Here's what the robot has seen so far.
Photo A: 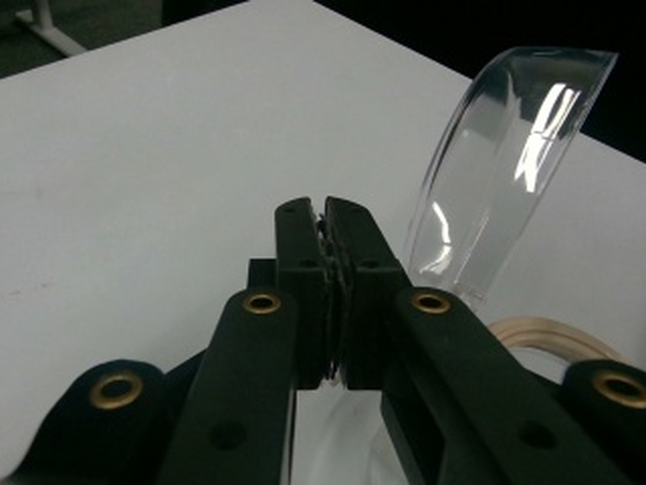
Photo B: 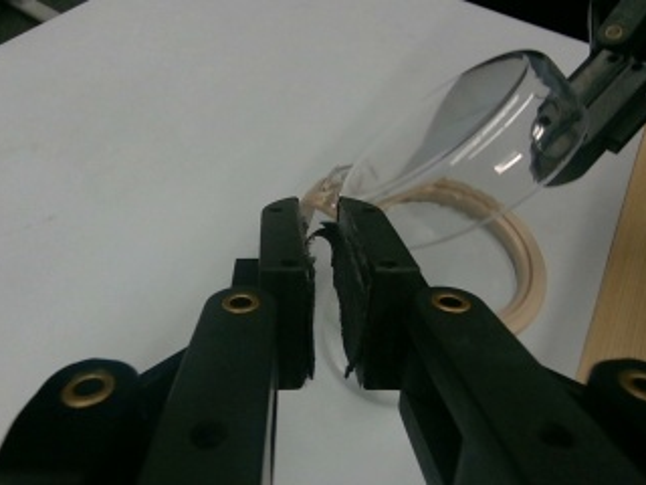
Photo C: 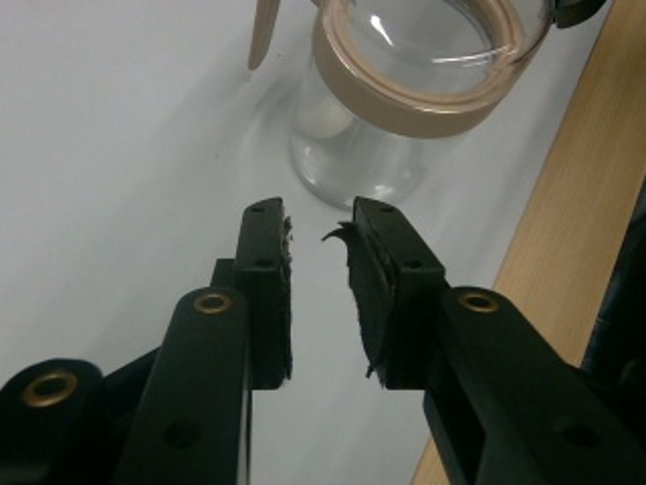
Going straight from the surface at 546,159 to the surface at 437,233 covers 9.5cm.
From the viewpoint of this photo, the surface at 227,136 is 23.8cm away.
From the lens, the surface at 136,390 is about 6.5cm away.
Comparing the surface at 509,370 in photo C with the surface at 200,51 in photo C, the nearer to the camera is the surface at 509,370 in photo C.
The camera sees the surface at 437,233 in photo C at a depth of 24.5cm.
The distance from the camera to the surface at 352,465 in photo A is 20.6cm.
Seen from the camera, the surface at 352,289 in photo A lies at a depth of 8.6cm.
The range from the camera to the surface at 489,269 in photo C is 24.3cm.
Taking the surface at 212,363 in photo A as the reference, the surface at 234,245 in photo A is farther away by 21.0cm.
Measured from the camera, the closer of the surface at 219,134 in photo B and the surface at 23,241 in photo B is the surface at 23,241 in photo B.
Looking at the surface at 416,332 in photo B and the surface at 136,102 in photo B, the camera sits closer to the surface at 416,332 in photo B.
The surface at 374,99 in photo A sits 43.7cm from the camera.
